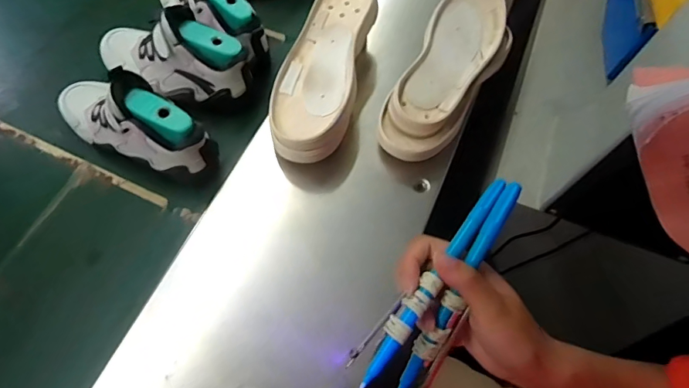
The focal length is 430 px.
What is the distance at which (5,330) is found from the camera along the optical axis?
45.2 cm

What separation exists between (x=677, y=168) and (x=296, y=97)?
36.8cm

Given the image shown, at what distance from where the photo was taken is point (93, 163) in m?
0.549

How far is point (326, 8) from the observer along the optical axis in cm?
55.6

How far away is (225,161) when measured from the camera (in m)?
0.558

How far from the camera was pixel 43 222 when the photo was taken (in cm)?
50.6

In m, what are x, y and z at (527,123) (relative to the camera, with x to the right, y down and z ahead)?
(0.254, -0.099, 0.620)

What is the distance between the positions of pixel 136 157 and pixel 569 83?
590mm

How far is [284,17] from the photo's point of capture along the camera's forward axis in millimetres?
710

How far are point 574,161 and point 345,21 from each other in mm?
352

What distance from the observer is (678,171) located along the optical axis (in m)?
0.364

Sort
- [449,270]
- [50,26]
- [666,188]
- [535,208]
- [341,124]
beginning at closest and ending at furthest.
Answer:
[449,270] → [666,188] → [341,124] → [535,208] → [50,26]

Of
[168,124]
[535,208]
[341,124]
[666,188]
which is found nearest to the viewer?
[666,188]

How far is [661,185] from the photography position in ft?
1.231

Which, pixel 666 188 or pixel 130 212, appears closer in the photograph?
pixel 666 188

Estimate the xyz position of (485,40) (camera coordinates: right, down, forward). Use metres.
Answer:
(0.177, -0.194, 0.553)

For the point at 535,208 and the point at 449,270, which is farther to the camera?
the point at 535,208

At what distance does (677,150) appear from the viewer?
35.0cm

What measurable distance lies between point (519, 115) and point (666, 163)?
28.0cm

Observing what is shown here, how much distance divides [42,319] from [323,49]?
445 mm

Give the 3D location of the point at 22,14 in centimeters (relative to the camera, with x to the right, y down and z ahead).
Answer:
(-51.2, -28.5, 65.1)

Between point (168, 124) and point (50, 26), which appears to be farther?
point (50, 26)

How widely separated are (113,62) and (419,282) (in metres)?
0.500
